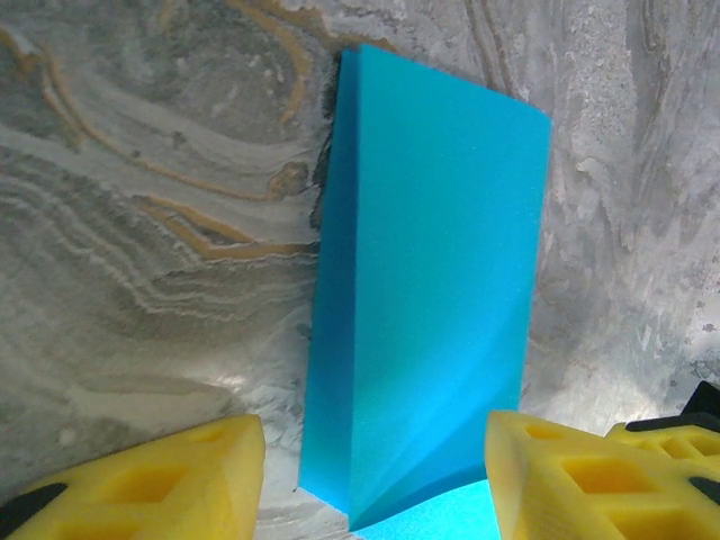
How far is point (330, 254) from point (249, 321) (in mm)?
21

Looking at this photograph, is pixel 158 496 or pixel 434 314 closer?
pixel 158 496

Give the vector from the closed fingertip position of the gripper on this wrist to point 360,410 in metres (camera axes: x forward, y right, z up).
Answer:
(0.006, -0.002, 0.004)

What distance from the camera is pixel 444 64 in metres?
0.11

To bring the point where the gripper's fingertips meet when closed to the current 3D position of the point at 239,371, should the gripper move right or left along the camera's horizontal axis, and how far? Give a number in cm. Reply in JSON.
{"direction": "left", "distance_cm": 2.7}

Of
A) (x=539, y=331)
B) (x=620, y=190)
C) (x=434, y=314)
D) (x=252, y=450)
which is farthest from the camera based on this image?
(x=620, y=190)

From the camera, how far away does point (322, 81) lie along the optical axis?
8.5cm

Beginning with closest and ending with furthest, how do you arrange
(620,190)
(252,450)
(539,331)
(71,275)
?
(71,275)
(252,450)
(539,331)
(620,190)

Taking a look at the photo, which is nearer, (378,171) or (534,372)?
(378,171)

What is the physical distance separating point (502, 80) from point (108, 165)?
107mm

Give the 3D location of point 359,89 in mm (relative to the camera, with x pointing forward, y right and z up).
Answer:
(86, -1, 35)

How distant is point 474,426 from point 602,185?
135 mm

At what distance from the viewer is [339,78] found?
0.286 ft

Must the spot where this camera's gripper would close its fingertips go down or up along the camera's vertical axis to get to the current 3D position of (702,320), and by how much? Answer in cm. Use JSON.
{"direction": "down", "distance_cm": 3.1}

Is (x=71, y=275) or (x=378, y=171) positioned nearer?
(x=71, y=275)

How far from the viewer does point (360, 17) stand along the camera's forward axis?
0.286ft

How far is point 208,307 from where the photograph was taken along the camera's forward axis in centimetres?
8.1

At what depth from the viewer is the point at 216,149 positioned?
0.07 meters

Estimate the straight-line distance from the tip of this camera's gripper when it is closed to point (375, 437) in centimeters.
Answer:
1.2

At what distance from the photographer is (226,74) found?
0.236 ft

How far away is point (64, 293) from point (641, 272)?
332 millimetres

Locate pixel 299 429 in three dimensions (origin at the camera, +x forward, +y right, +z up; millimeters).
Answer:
(106, -16, -38)

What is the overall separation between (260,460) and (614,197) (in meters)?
0.21

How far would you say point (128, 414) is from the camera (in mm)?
75

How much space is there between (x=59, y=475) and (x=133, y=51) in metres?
0.07

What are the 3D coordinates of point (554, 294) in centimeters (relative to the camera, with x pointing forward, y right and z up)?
(19.7, 8.4, -1.1)

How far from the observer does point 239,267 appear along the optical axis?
3.27 inches
